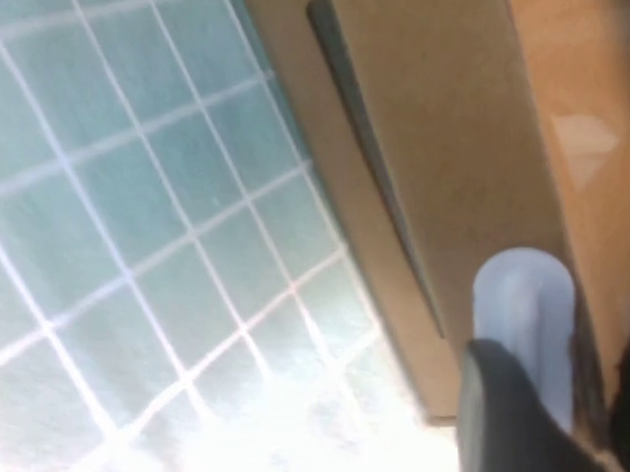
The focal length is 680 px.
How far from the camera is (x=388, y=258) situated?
0.366 metres

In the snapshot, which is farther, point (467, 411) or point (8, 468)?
point (8, 468)

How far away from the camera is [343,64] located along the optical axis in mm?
341

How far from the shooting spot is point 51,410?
240mm

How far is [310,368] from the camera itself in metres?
0.335

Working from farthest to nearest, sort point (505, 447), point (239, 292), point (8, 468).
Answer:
point (239, 292), point (8, 468), point (505, 447)

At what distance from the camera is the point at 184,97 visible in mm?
316

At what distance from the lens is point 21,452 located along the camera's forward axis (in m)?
0.230

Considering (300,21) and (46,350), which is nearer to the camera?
(46,350)

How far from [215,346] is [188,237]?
1.96 inches

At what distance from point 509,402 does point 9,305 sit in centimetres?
19.9

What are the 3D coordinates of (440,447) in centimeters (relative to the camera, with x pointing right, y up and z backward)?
(7.3, -12.3, -39.5)

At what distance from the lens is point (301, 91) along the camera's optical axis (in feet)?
1.180

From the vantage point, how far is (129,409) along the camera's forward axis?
262mm

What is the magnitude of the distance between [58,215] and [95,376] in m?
0.063

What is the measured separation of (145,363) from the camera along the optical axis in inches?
10.68

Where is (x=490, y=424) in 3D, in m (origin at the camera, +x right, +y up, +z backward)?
(0.022, -0.023, -0.084)

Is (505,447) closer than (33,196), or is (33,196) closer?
(505,447)

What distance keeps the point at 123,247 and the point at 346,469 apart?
15.8 centimetres

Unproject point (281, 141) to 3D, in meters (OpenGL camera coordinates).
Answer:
(-0.018, 0.050, -0.357)

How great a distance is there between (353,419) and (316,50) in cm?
18.9

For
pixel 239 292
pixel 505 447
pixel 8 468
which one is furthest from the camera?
pixel 239 292

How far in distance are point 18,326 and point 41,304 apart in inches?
0.44
